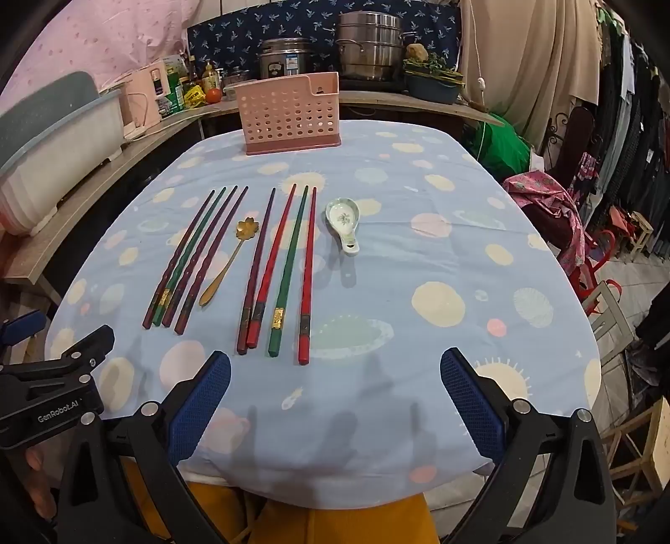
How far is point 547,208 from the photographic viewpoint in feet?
2.59

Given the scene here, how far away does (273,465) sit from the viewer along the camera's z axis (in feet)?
0.43

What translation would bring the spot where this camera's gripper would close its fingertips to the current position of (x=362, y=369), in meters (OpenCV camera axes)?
(0.017, 0.025, 0.045)

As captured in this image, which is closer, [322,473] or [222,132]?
[322,473]

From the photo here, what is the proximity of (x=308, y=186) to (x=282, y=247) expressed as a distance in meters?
0.12

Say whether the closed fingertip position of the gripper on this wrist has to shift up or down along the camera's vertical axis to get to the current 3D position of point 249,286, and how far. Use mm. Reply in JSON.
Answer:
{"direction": "up", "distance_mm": 32}

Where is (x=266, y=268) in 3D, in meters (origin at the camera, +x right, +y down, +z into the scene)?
(-0.065, -0.012, 0.235)

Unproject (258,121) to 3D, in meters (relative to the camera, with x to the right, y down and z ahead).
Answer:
(-0.141, -0.291, 0.392)

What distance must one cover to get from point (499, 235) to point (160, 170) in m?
0.89

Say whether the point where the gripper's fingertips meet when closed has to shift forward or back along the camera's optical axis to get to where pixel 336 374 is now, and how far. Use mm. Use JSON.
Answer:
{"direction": "forward", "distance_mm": 43}

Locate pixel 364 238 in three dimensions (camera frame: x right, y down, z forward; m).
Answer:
(0.028, -0.044, 0.263)

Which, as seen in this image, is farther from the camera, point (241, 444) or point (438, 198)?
point (438, 198)

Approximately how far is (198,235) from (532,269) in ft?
1.28

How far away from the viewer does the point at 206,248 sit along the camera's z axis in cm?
26.4

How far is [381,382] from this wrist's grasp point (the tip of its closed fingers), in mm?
58

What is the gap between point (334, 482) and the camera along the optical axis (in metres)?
0.12

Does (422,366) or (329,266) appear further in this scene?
(329,266)

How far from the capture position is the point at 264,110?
376 mm

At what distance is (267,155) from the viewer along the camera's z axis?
428mm

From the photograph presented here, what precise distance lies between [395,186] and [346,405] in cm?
28.4

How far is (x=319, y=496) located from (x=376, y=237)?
23.5 centimetres

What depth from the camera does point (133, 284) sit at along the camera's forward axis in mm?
232

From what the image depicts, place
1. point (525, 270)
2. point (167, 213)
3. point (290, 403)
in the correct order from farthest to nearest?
1. point (167, 213)
2. point (525, 270)
3. point (290, 403)

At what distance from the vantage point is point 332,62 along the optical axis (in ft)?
3.28

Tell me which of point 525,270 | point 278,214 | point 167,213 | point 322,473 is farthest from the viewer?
point 167,213

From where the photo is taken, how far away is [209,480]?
122 mm

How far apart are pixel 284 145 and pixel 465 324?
42.6 cm
